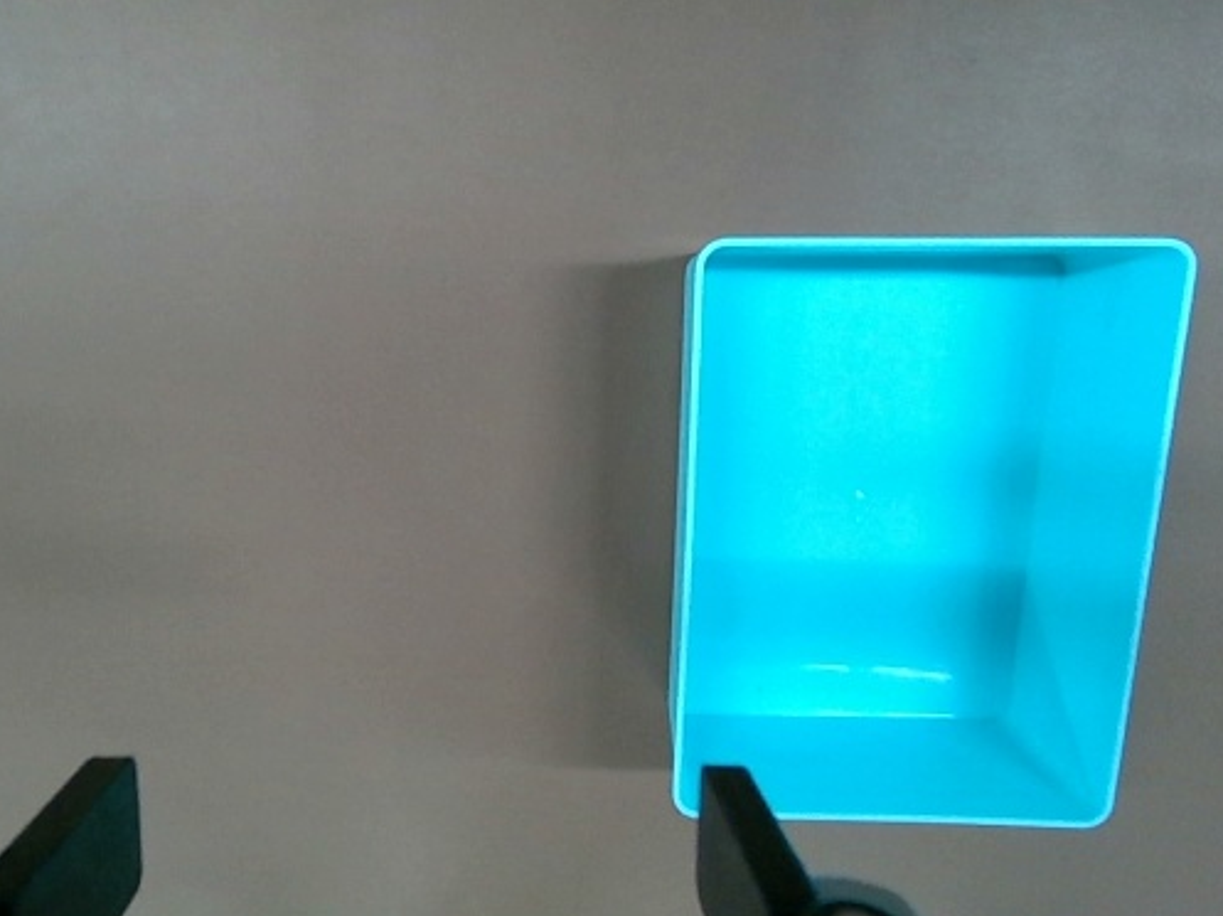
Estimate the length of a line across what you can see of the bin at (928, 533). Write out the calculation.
Actual size ≈ 31.2 cm
Opposite edges: (920, 821), (940, 240)
Size in the image = √((940 − 920)² + (821 − 240)²) = 581 px
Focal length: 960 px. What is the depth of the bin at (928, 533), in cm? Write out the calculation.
Distance = focal length × actual size ÷ size in the image = 960 × 31.2 ÷ 581 = 51.6 cm
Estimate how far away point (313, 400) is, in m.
0.56
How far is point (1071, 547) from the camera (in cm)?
51.8
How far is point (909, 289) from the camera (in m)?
0.53
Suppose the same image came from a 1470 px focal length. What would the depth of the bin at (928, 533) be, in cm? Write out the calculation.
Distance = focal length × actual size ÷ size in the image = 1470 × 31.2 ÷ 581 = 78.9 cm
